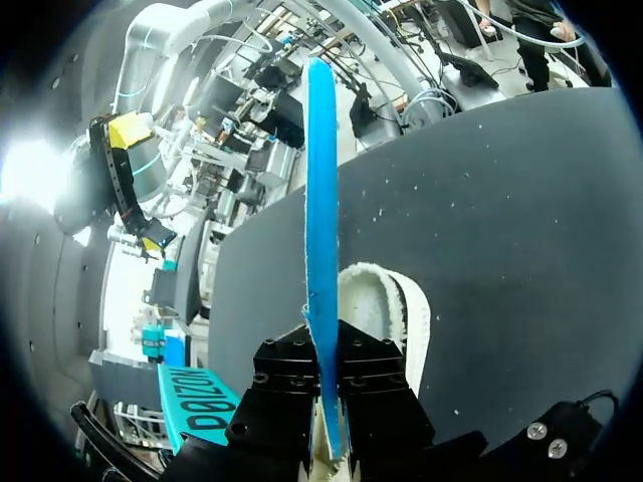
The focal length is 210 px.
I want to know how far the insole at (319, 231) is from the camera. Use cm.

7.0cm

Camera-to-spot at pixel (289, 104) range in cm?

180.7cm

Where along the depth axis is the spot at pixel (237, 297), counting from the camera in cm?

40.9cm

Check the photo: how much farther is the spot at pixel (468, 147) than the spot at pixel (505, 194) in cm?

3.2cm

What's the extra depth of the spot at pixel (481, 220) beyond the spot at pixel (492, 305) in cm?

2.2cm

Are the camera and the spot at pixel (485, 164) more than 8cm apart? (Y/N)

Y

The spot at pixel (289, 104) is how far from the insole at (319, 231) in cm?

229.3cm

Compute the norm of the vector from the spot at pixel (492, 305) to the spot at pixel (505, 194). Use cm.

9.0cm

